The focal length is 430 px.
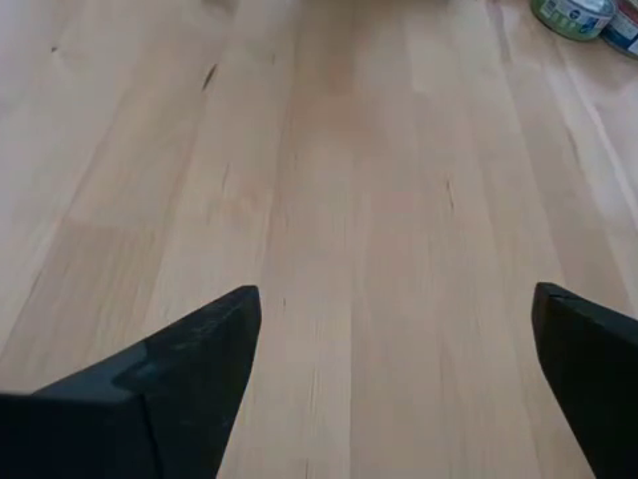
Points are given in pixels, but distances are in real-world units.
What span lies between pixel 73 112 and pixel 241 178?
0.098 metres

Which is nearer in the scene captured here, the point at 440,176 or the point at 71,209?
the point at 71,209

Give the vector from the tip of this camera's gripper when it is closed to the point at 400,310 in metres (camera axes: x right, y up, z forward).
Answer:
(0.026, -0.019, 0.119)

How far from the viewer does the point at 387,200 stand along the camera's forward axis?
0.872 ft

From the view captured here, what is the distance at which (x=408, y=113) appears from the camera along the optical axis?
1.036ft

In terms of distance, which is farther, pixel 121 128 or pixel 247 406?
pixel 121 128

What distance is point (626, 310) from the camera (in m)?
0.264

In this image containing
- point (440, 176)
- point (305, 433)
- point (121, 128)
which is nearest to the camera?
point (305, 433)

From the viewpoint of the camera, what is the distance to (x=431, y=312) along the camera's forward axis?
9.09 inches

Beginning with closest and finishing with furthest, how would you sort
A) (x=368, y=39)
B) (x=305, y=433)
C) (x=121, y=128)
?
(x=305, y=433)
(x=121, y=128)
(x=368, y=39)

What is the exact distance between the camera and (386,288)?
0.761 ft

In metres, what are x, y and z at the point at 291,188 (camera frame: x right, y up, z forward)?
(-0.015, 0.030, 0.253)

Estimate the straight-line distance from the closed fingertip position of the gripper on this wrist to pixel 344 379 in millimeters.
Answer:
104

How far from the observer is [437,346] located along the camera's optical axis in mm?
220

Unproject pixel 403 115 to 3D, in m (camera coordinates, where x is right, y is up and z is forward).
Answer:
(0.063, 0.092, 0.315)

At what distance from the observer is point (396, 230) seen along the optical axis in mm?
254

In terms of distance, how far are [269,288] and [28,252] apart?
0.107 metres

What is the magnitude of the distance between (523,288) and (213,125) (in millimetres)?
211

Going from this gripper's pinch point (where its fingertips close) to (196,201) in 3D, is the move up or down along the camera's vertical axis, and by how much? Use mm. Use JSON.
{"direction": "up", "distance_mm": 38}

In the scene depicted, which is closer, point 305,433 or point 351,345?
point 305,433

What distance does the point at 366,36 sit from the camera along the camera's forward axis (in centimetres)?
35.7

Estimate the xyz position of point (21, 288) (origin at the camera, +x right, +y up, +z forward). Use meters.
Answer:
(-0.126, -0.021, 0.190)

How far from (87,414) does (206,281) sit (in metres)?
0.161

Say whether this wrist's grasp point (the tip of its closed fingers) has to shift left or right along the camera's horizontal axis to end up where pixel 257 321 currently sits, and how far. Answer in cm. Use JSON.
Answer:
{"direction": "left", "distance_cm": 3.3}

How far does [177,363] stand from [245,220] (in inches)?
6.56

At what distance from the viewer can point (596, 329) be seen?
0.251 feet

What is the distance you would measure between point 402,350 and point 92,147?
19.4 cm
